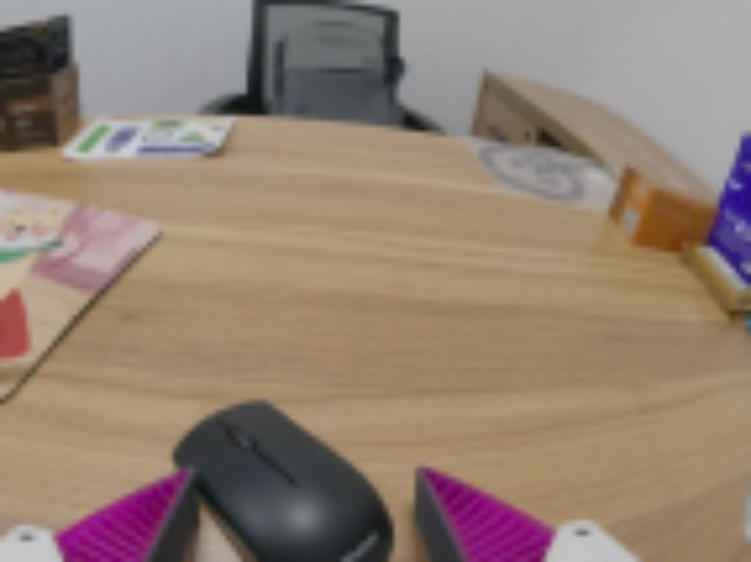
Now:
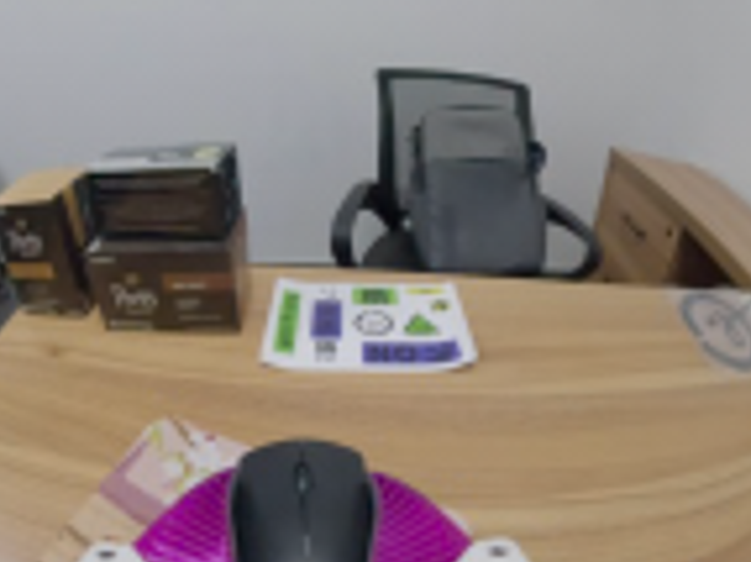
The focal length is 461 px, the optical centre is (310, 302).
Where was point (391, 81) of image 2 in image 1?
[267, 8]
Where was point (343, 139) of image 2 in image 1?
[233, 67]
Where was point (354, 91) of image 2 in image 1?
[245, 24]
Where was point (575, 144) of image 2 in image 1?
[459, 77]
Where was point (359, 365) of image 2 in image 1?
[133, 155]
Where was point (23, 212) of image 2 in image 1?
out of view
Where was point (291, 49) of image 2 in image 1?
out of view
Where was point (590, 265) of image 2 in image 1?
hidden
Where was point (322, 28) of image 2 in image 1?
out of view
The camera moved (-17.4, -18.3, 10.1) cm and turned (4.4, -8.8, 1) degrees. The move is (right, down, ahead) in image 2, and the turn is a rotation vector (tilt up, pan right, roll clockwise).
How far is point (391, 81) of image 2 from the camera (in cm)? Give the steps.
Same point in image 1: (267, 8)
Lens distortion: too large to triangulate
Depth by eye ≈ 108.0 cm
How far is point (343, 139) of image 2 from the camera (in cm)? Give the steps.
Same point in image 1: (233, 67)
Lens distortion: too large to triangulate
Depth by eye ≈ 153.7 cm
